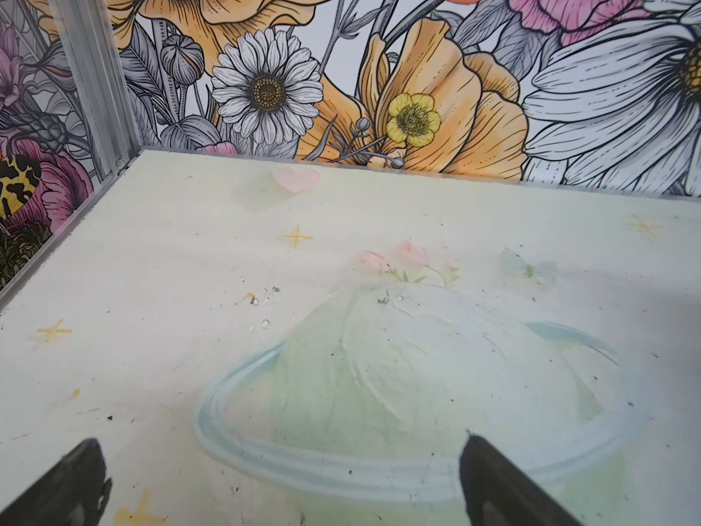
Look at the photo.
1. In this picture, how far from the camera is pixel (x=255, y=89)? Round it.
41 cm
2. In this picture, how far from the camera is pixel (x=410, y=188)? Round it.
41 cm
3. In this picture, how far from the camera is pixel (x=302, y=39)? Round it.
38 cm
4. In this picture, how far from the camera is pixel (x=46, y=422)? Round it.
18 cm
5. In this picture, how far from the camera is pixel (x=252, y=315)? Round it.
26 cm
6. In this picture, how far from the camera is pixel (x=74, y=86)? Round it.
35 cm
